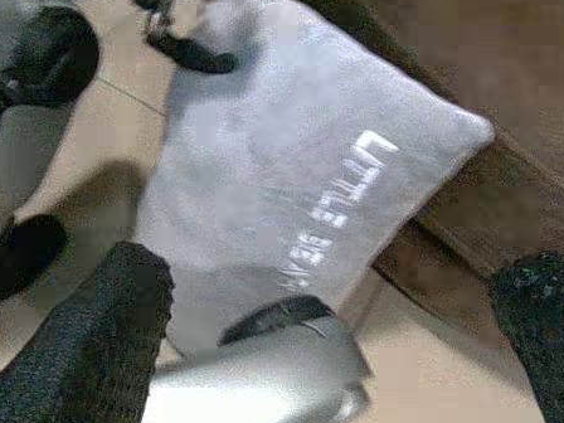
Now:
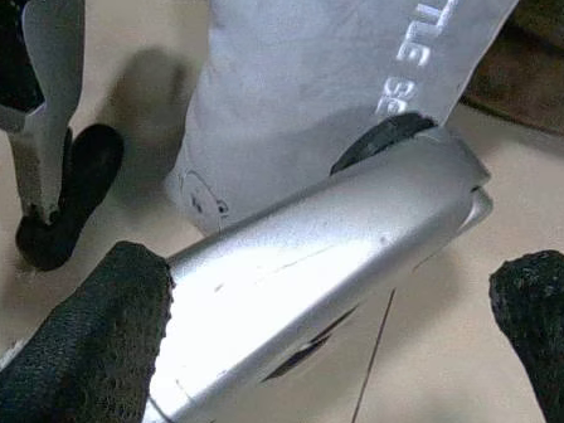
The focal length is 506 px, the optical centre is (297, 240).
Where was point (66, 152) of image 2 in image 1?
[1, 236]
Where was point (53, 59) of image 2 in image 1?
[19, 156]
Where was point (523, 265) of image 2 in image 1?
on the gripper
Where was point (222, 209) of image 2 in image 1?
hidden
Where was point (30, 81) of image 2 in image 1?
out of view
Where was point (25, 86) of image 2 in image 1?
out of view
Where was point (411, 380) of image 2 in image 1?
out of view
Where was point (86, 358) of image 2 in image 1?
on the gripper
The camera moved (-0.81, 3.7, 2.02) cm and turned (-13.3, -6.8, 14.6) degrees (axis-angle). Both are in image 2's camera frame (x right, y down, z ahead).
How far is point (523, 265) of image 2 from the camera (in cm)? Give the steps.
Same point in image 1: it moves with the camera, so can't triangulate
Depth by eye ≈ 9.7 cm
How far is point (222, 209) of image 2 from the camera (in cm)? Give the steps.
Same point in image 1: hidden, so can't triangulate
Depth by eye ≈ 48.7 cm
